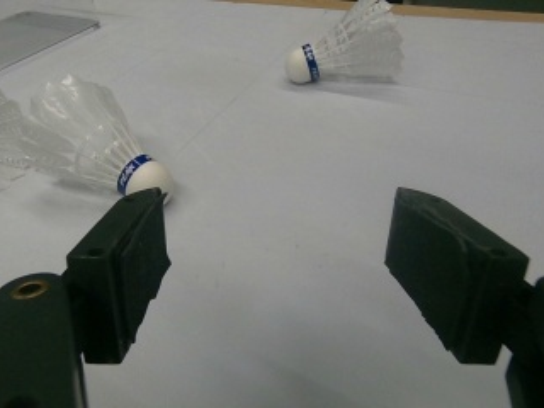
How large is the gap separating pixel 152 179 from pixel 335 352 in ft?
0.38

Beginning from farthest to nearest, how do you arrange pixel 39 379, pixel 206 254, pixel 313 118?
pixel 313 118, pixel 206 254, pixel 39 379

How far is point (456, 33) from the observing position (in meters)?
0.35

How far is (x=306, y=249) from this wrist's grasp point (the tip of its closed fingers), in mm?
66

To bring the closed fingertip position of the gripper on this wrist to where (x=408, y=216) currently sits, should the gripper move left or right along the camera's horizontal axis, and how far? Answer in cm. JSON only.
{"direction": "right", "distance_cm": 3.2}

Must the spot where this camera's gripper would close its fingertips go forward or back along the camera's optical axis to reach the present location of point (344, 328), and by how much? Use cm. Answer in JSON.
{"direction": "forward", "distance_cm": 3.4}

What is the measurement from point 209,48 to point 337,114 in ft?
0.55

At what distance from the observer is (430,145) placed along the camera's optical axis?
231 mm

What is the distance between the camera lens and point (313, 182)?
0.21m

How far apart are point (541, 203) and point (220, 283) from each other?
16.5cm

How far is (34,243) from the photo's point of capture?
0.18 meters

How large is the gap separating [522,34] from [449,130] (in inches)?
7.24

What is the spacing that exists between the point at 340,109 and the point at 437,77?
9.1 centimetres

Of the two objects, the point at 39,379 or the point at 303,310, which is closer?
the point at 39,379

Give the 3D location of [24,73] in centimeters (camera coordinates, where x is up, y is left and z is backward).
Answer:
(12.4, 23.6, -33.5)

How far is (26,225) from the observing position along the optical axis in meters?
0.19

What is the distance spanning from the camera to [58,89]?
0.607ft

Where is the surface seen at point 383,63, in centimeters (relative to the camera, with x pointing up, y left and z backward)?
(10.0, -7.9, -26.9)

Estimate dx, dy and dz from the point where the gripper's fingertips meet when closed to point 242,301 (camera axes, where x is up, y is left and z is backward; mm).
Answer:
(-35, 14, -43)

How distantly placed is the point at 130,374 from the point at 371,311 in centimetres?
9.7

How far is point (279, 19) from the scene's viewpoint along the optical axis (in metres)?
0.40

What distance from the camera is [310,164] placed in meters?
0.22

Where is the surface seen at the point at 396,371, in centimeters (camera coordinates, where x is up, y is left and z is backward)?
(-6.0, -4.4, -13.4)

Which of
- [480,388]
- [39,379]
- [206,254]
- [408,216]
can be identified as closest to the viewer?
[39,379]

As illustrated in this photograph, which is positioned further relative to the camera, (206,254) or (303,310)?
(206,254)

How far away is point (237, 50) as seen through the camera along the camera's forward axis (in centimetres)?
34.8

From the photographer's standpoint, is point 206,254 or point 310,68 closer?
point 206,254
